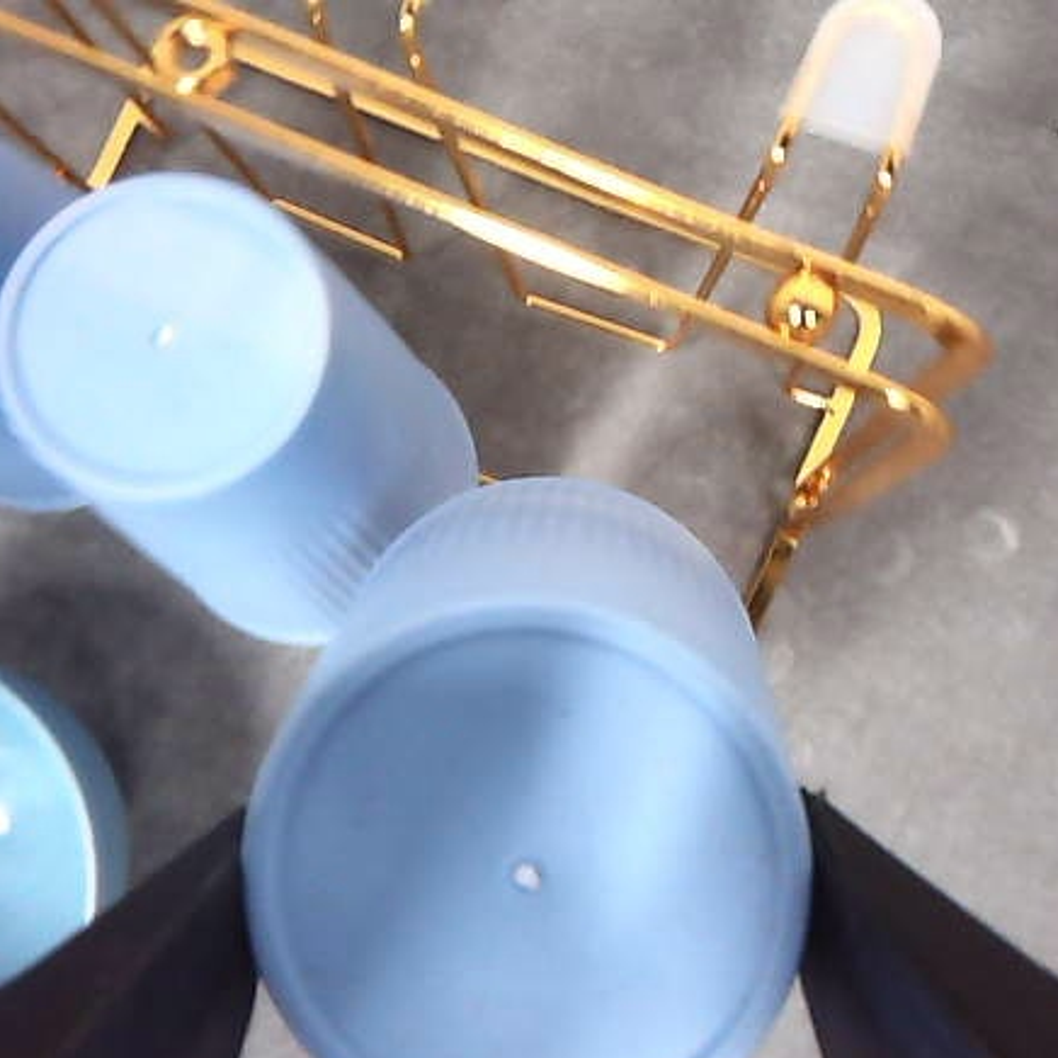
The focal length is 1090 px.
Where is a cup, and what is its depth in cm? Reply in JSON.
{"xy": [527, 848], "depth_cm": 10.6}
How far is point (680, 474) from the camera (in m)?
0.309
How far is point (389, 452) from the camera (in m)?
0.211
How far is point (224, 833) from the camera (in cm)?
11.4
